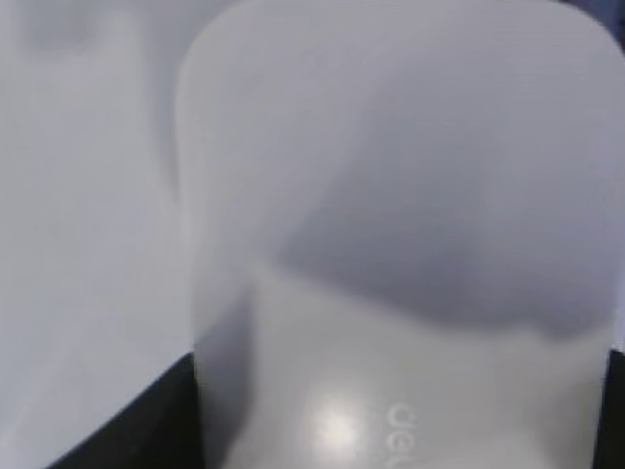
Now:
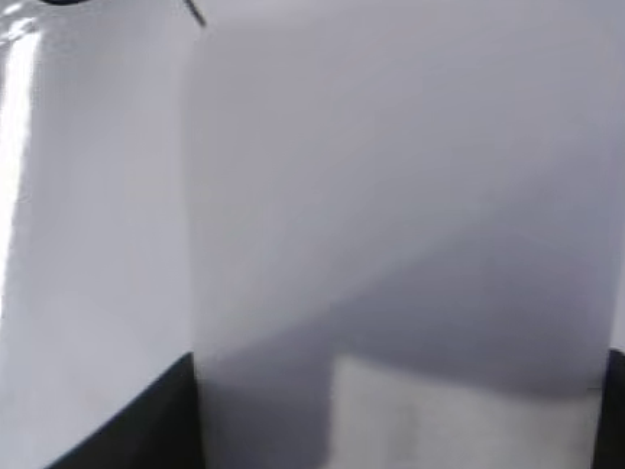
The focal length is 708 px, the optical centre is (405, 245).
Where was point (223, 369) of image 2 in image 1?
moved
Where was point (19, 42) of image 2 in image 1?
out of view
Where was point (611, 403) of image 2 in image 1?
on the gripper
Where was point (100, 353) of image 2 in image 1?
out of view
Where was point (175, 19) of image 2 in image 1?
out of view
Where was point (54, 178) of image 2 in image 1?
out of view
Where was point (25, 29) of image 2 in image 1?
out of view
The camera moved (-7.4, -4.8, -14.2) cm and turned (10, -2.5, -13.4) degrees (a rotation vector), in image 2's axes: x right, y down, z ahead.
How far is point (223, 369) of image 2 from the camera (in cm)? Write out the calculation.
Same point in image 1: it moved, so can't triangulate
Depth by eye ≈ 10.4 cm
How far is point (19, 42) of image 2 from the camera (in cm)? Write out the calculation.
Same point in image 1: out of view, so can't triangulate
Depth by eye ≈ 26.0 cm
